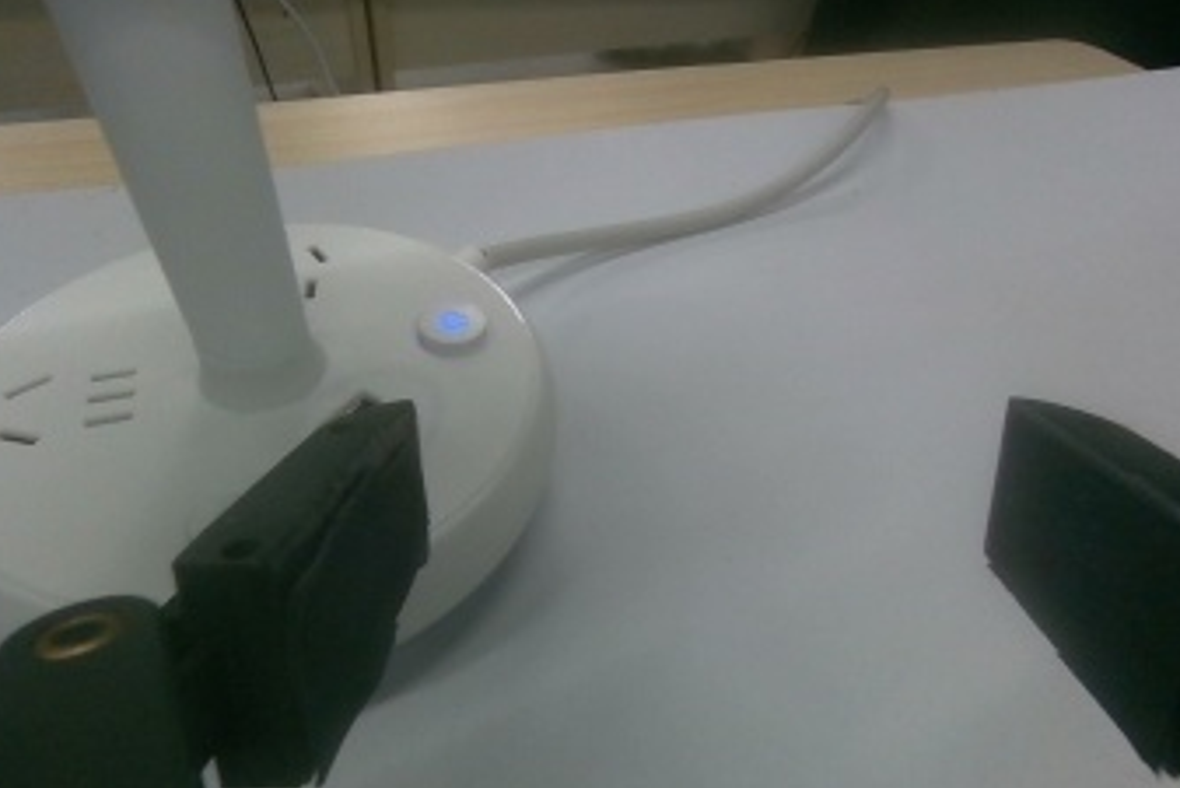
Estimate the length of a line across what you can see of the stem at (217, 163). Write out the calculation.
Actual size ~ 2.1 cm
Edge pixels: (134, 199), (263, 144)
Apparent size = sqrt((263 - 134)**2 + (199 - 144)**2) = 140 px
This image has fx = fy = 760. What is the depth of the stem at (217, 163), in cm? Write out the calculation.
Distance = focal length * actual size / apparent size = 760 * 2.1 / 140 = 11.4 cm
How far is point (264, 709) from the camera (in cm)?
6.4
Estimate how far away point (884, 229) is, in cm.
27.8
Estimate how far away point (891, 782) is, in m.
0.138
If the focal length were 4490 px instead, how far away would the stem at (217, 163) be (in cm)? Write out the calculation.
Distance = focal length * actual size / apparent size = 4490 * 2.1 / 140 = 67.3 cm
